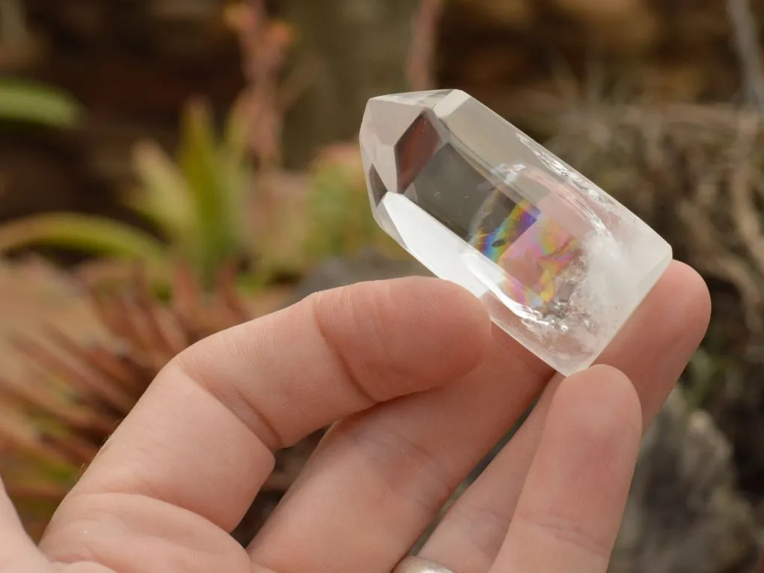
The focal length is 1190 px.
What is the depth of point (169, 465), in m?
0.18
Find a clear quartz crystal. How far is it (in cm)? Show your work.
Pixel: (508, 222)
Edges: (367, 108), (627, 317)
Apparent size = sqrt((627 - 367)^2 + (317 - 108)^2) = 334 px
Physical size: about 5.0 cm
Distance from the camera = focal length * physical size / apparent size = 1190 * 5.0 / 334 = 17.8 cm
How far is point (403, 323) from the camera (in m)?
0.18
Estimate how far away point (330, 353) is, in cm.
18.2
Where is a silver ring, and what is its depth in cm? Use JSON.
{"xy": [420, 566], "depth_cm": 18.4}
